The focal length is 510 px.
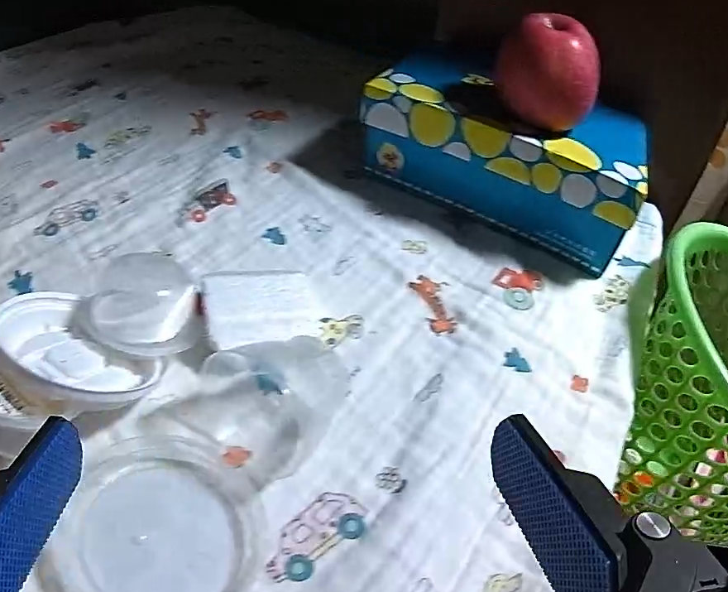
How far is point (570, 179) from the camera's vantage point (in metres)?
0.327

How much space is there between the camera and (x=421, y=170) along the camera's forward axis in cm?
39.1

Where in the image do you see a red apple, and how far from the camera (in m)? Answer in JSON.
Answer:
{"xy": [548, 79], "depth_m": 0.305}

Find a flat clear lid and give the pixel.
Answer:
[155, 533]

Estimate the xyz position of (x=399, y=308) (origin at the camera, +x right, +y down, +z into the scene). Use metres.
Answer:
(0.023, 0.008, 0.321)

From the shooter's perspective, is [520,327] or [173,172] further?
[173,172]

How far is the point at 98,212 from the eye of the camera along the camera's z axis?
0.338m

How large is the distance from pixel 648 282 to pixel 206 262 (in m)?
0.334

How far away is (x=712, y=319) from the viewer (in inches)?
16.90

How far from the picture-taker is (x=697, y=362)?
278 millimetres

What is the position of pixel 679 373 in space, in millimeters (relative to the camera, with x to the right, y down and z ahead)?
(222, 54, 302)

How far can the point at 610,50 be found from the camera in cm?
39.2

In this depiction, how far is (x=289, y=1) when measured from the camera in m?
0.682

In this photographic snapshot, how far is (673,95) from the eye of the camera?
1.251 feet

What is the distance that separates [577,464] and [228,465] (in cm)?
18.5

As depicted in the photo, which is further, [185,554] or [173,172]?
[173,172]

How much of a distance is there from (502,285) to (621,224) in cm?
9.8

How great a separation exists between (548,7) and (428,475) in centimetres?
41.3

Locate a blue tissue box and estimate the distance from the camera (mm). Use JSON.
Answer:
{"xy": [507, 160], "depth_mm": 341}

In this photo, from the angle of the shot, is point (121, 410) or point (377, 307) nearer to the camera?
point (121, 410)
